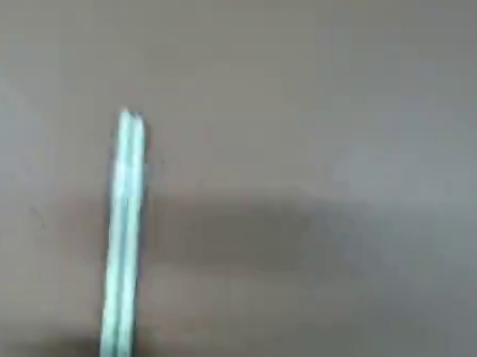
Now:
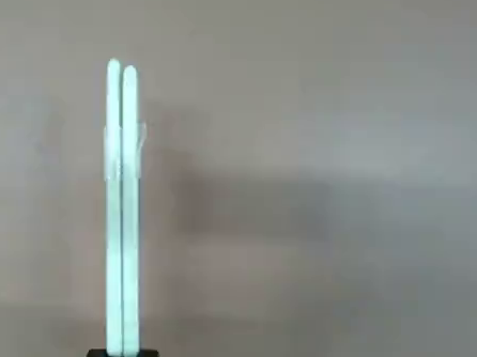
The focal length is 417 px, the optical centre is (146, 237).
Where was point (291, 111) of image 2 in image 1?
[411, 39]
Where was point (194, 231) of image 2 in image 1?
[298, 171]
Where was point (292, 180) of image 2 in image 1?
[409, 116]
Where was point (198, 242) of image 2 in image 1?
[302, 184]
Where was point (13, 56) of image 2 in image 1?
out of view
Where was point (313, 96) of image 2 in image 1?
[438, 22]
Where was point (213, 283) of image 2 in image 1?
[317, 232]
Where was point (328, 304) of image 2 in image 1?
[444, 259]
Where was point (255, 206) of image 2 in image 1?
[367, 145]
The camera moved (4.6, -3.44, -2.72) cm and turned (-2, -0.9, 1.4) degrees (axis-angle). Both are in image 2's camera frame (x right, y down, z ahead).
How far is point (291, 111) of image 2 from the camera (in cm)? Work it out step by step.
In image 1: (411, 39)
Lens distortion: small
Corrected for the turn = (411, 39) rotated by (2, 0.9, -1.4) degrees = (420, 12)
Shift in x = 420 − 291 = 129 px
Pixels from centre = 420 − 146 = 274 px
Depth = (focal length × move right − pixels from centre × move ahead) ÷ shift = (417 × 4.6 − 274 × (-2.72)) ÷ 129 = (1918.2 − (-745.28)) ÷ 129 = 2663.48 ÷ 129 = 20.6 cm
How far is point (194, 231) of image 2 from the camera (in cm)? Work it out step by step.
In image 1: (298, 171)
Lens distortion: small
Corrected for the turn = (298, 171) rotated by (2, 0.9, -1.4) degrees = (305, 152)
Shift in x = 305 − 194 = 111 px
Pixels from centre = 305 − 146 = 159 px
Depth = (focal length × move right − pixels from centre × move ahead) ÷ shift = (417 × 4.6 − 159 × (-2.72)) ÷ 111 = (1918.2 − (-432.48)) ÷ 111 = 2350.68 ÷ 111 = 21.2 cm
